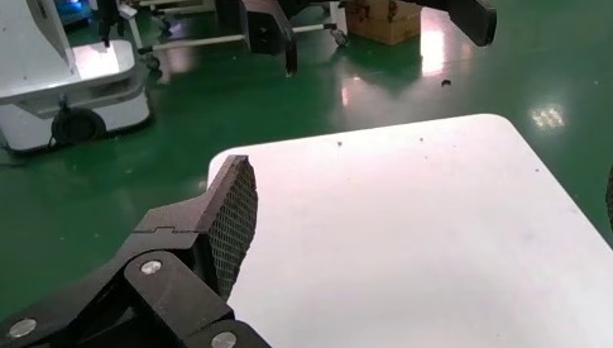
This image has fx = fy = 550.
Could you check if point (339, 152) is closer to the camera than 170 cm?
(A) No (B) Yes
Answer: B
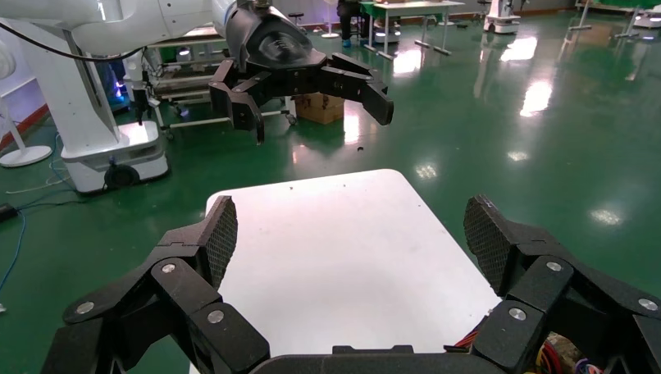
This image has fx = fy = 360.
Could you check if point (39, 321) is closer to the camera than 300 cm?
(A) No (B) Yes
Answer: B
